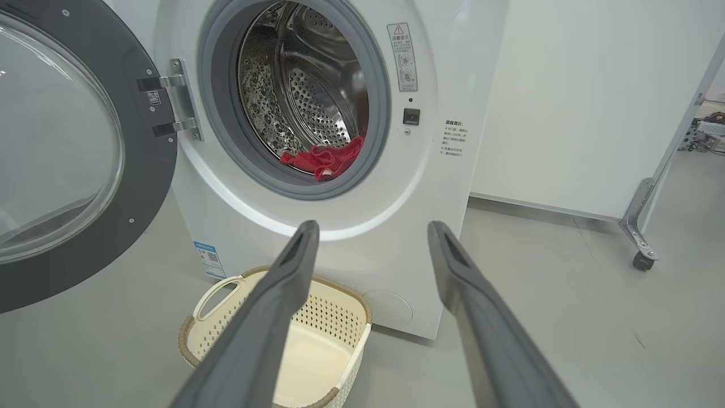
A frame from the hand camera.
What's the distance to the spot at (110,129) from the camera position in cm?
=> 36.9 centimetres
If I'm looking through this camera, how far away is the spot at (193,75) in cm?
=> 44.1 centimetres
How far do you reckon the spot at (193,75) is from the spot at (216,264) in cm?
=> 41.0 centimetres
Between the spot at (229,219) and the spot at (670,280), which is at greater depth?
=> The spot at (670,280)
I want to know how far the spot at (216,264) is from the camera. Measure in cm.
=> 64.5 centimetres
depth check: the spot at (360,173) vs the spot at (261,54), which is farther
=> The spot at (261,54)
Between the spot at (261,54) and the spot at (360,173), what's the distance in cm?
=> 44.2 centimetres
